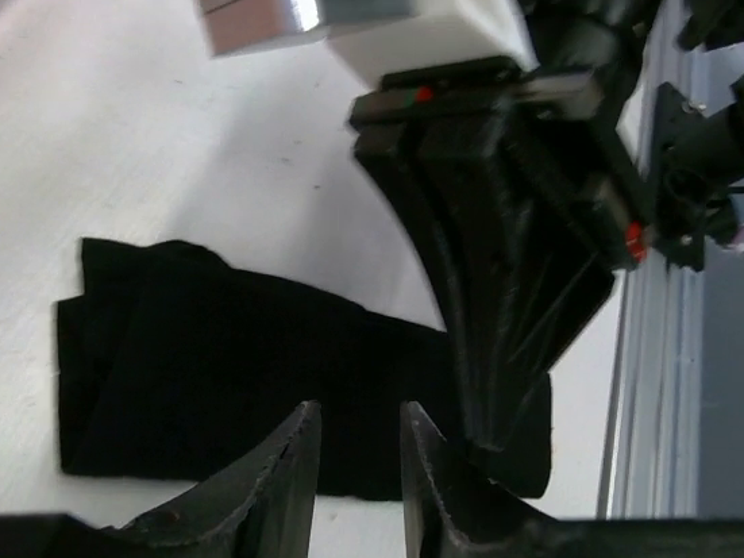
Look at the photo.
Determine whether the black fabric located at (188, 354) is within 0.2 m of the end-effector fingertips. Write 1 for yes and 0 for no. 1
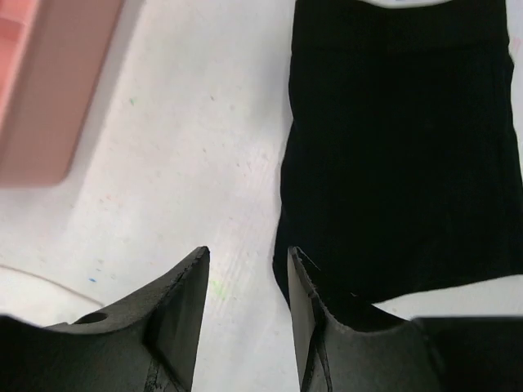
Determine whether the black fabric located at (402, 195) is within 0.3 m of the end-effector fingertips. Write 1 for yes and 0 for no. 1
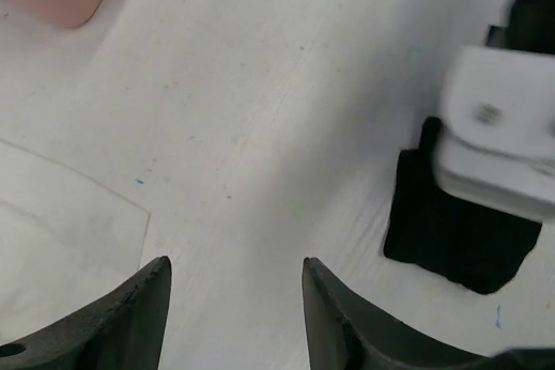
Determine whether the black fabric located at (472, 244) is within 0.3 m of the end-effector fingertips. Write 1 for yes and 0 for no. 1
